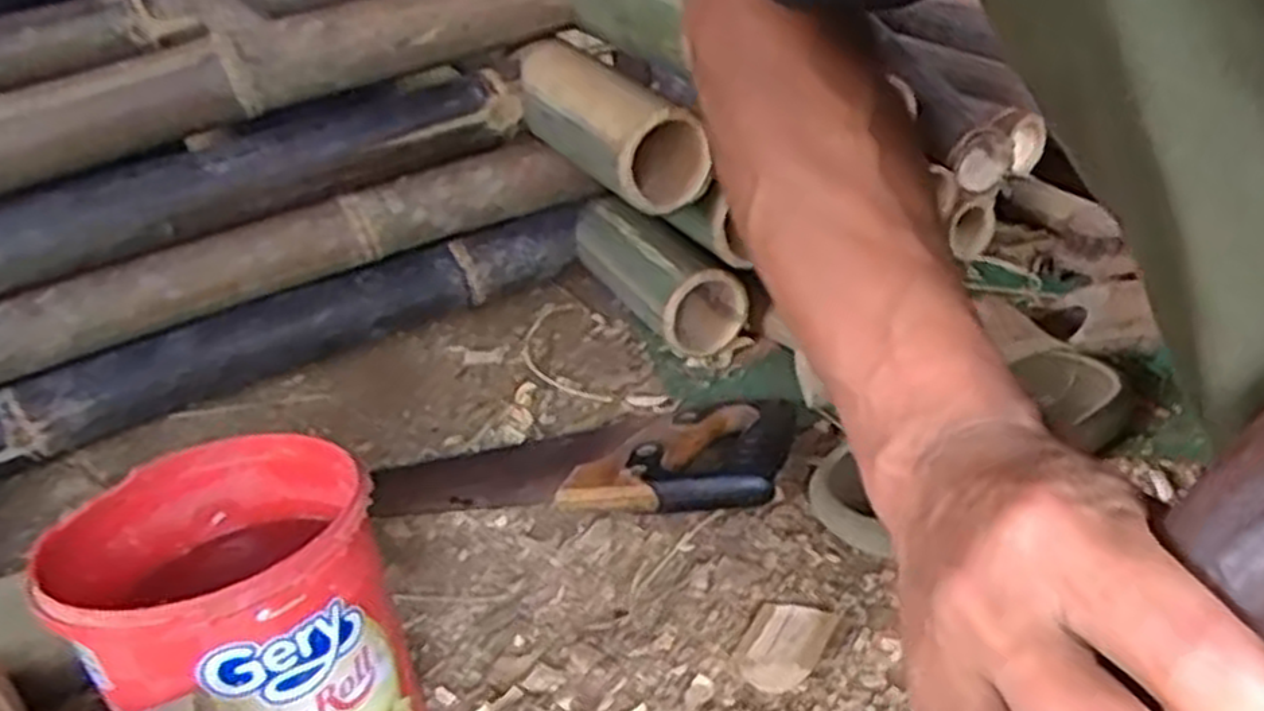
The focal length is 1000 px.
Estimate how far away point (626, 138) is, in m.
0.734
